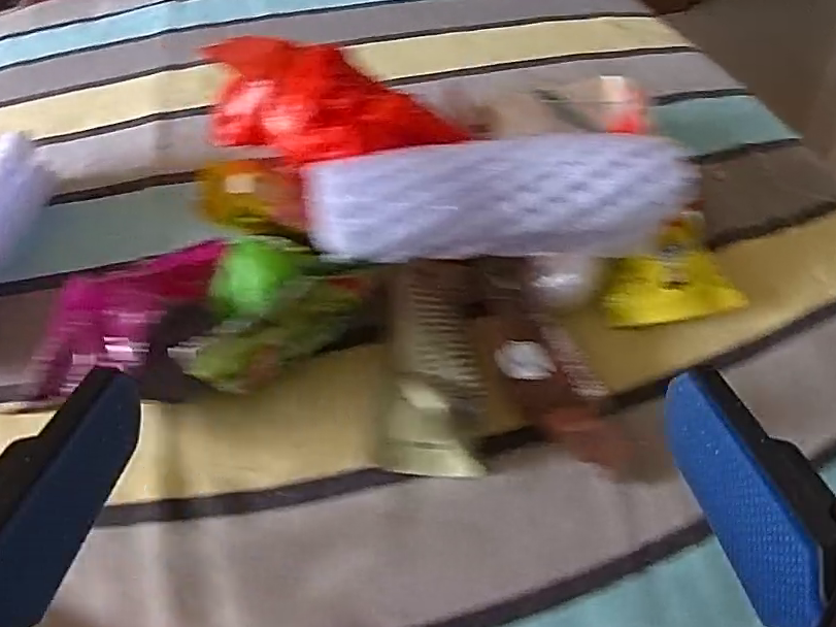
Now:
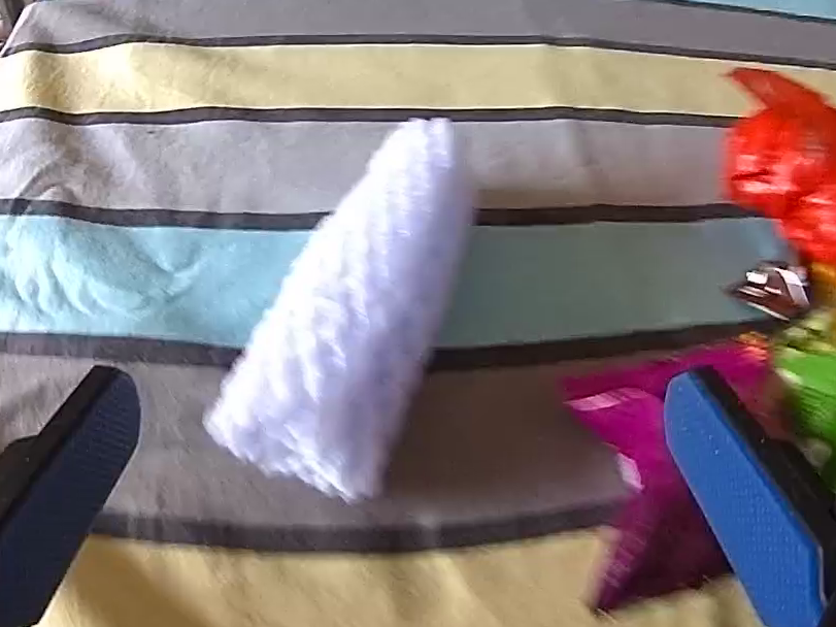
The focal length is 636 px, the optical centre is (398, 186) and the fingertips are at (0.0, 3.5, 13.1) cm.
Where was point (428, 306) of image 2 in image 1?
out of view
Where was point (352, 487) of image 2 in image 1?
out of view
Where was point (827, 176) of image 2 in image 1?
[275, 100]
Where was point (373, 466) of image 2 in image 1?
out of view
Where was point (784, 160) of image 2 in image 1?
[245, 98]
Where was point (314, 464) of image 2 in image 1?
out of view
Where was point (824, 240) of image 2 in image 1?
[278, 152]
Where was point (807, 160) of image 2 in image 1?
[260, 92]
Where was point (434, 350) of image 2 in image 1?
out of view
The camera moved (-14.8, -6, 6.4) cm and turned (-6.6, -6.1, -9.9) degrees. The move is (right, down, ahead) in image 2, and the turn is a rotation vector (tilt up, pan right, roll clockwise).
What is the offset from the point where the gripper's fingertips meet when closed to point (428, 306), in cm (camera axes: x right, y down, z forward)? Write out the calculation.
Same point in image 1: out of view, so can't triangulate
Depth ≈ 16.7 cm
Right of the camera = (x - centre x) × depth / focal length = (428 - 398) × 16.7 / 636 = 0.8 cm
Down from the camera = (y - centre y) × depth / focal length = (306 - 186) × 16.7 / 636 = 3.2 cm
Offset = (right, down, depth) - fingertips = (0.8, 3.2, 16.7) - (0.0, 3.5, 13.1) = (0.8, -0.3, 3.6) cm
Would the fingertips close on that exact spot? no
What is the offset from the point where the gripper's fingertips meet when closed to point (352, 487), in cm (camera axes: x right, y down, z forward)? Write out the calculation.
Same point in image 1: out of view, so can't triangulate
Depth ≈ 13.9 cm
Right of the camera ≈ -1.1 cm
Down from the camera ≈ 7.1 cm
Offset = (right, down, depth) - fingertips = (-1.1, 7.1, 13.9) - (0.0, 3.5, 13.1) = (-1.1, 3.6, 0.8) cm
Would the fingertips close on that exact spot? no
